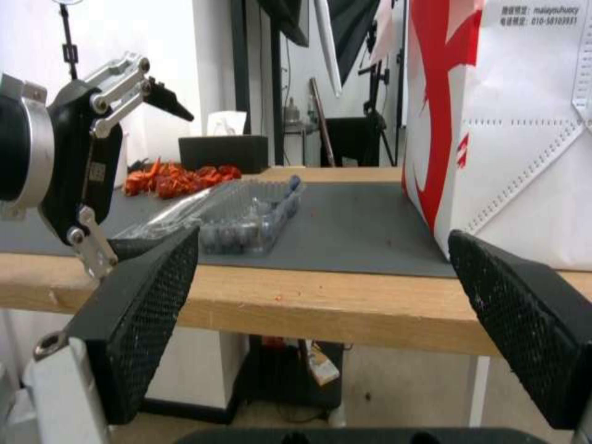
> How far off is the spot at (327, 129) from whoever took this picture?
The spot at (327, 129) sits about 286.0 cm away.
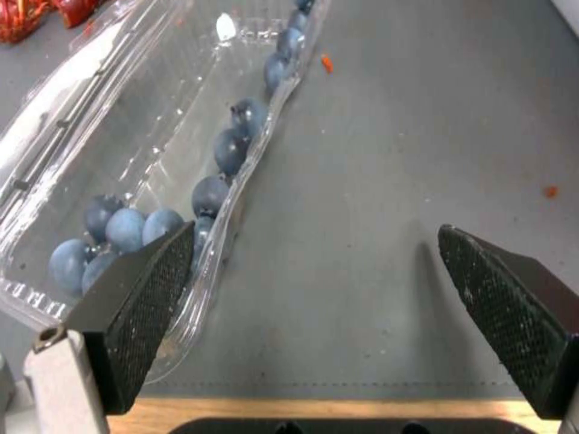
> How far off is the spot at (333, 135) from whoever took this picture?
The spot at (333, 135) sits about 16.8 cm away.
